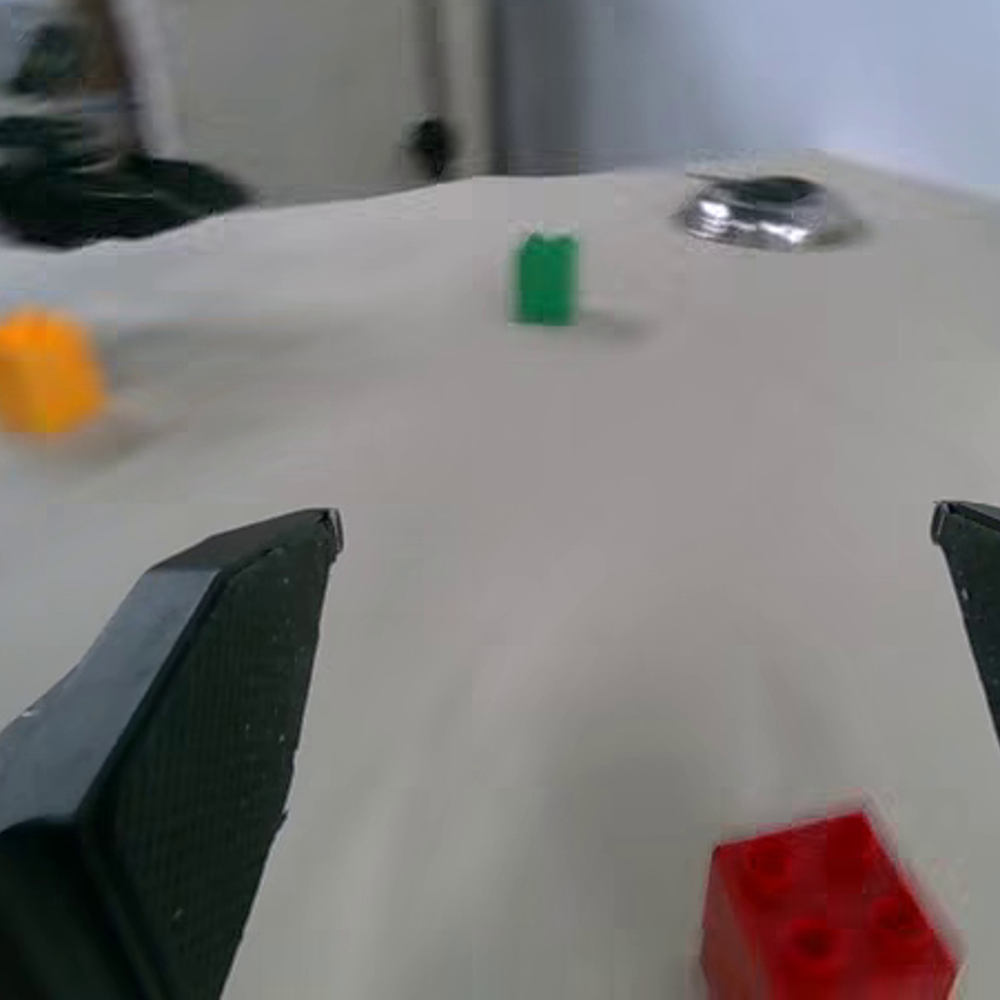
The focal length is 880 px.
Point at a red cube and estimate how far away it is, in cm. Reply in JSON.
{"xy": [817, 932], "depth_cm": 13.9}
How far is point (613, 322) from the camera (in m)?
0.475
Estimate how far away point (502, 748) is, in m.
0.222
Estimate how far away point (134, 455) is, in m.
0.344
